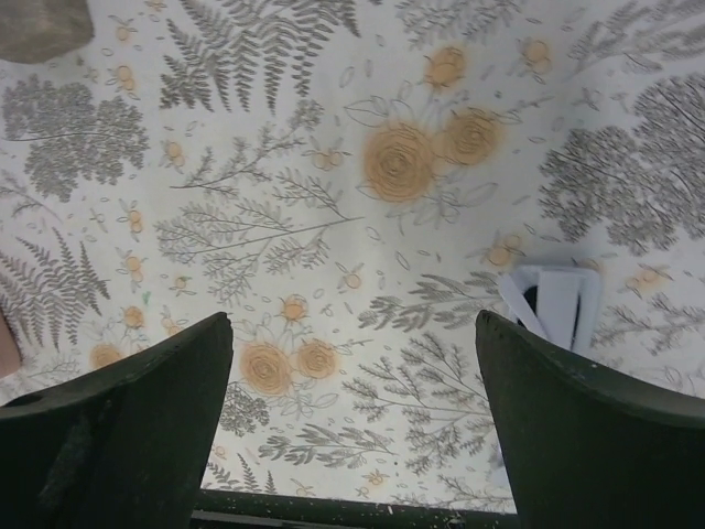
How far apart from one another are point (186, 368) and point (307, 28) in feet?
0.696

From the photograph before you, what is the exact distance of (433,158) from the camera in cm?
24.2

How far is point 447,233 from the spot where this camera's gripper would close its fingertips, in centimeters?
12.2

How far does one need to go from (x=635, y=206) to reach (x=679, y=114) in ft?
0.152

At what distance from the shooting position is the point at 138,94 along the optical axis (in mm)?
286

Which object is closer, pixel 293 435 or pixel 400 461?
pixel 400 461

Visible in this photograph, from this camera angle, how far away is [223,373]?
0.450 ft

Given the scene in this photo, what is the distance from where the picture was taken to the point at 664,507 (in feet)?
0.202

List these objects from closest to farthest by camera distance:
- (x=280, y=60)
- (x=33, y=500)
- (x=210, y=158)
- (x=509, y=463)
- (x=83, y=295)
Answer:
(x=33, y=500), (x=509, y=463), (x=280, y=60), (x=210, y=158), (x=83, y=295)

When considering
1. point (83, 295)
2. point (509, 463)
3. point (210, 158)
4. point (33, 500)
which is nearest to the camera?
point (33, 500)

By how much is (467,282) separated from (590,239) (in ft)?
0.227

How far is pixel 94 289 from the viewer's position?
34.0 cm

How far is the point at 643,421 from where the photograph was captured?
6.2 cm

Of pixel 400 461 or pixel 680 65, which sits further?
pixel 400 461

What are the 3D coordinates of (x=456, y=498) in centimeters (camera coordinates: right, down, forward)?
(6.8, 15.7, 29.3)

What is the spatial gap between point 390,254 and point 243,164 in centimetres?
11.0

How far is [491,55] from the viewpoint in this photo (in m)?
0.222

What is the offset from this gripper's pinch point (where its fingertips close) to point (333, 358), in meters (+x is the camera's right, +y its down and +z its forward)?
(-0.014, 0.041, 0.144)

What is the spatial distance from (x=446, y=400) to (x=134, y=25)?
314mm

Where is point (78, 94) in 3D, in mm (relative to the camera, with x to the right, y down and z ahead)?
(-195, -123, 299)

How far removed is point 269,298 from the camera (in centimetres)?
29.6

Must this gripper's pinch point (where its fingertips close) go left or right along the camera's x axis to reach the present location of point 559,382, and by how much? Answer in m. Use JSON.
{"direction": "right", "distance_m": 0.043}

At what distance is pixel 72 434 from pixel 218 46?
25.7cm

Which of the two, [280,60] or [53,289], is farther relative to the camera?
[53,289]

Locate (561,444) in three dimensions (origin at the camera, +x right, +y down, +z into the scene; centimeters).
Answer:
(4.2, 3.6, 8.7)

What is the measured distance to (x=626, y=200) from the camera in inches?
8.67

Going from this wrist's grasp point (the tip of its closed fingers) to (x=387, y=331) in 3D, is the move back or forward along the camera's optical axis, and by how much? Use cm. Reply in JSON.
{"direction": "forward", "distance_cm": 12.7}
